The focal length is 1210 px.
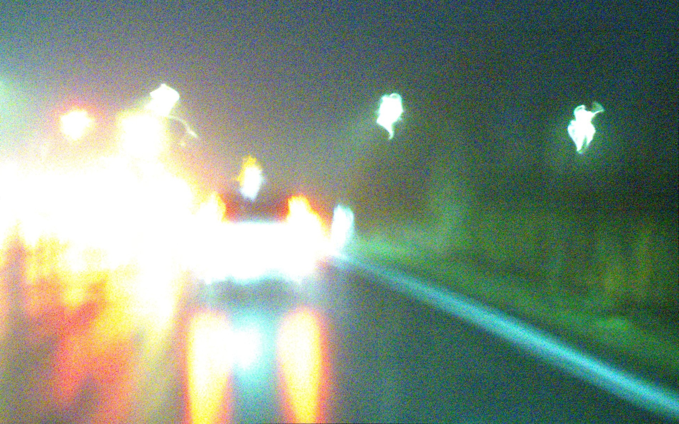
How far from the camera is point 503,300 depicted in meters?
16.9

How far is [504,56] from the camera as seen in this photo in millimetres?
31453

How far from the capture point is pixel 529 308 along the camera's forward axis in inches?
618

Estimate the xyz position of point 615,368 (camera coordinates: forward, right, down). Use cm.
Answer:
(1024, 235, 135)

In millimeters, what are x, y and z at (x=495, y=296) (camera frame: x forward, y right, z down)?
(17497, 2286, 1272)

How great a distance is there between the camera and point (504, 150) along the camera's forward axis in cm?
3009

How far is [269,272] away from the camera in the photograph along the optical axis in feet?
51.2

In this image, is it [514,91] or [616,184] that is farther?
[514,91]

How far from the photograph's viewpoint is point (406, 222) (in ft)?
118

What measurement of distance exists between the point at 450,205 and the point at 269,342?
53.2 ft

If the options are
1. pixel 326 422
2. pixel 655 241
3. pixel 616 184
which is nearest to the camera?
pixel 326 422

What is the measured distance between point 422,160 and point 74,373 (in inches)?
1234

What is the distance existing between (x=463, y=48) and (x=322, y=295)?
17.2 metres

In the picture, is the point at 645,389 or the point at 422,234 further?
the point at 422,234

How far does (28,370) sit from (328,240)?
20.9ft

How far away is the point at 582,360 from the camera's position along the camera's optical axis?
10.7 metres

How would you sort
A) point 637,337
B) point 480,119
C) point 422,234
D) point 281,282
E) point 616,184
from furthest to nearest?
point 422,234 → point 480,119 → point 616,184 → point 281,282 → point 637,337

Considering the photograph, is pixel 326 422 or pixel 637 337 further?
pixel 637 337

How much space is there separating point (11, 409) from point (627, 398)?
4.55 m

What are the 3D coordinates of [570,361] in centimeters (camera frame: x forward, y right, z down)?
(1087, 210, 138)

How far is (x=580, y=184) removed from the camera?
24699 millimetres

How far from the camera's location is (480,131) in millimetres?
30425

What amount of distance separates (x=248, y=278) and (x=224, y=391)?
1.47m
